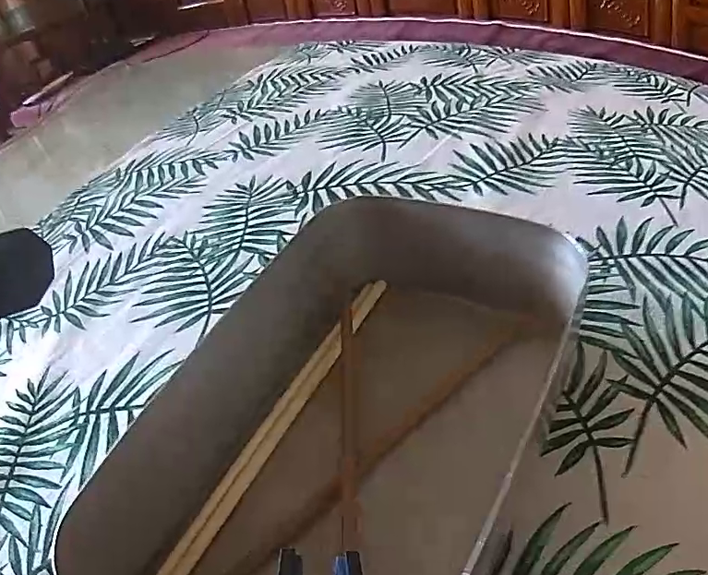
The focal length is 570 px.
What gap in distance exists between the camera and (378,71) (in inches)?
23.10

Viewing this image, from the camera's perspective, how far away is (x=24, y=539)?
209mm

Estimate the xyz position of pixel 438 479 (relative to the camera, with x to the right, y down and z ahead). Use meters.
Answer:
(0.033, 0.071, 0.205)

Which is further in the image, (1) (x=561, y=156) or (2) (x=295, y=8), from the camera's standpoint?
(2) (x=295, y=8)

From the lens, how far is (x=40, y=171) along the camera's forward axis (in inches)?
23.23

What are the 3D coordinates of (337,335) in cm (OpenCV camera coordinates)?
(-0.8, 2.3, 26.8)

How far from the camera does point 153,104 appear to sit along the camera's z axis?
0.66 metres

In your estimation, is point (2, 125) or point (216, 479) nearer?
point (216, 479)

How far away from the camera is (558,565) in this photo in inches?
6.73

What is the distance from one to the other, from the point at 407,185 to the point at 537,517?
9.65 inches

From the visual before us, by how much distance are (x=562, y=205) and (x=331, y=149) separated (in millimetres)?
187

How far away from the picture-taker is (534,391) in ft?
0.75

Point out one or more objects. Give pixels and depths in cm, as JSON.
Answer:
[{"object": "grey oblong tray", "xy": [449, 233], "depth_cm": 25.6}]

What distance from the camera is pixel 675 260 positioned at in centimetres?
28.7

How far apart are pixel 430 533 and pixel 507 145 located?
30.5 centimetres

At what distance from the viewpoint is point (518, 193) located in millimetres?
353

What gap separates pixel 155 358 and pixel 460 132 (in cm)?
28.7

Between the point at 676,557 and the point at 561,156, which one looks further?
the point at 561,156
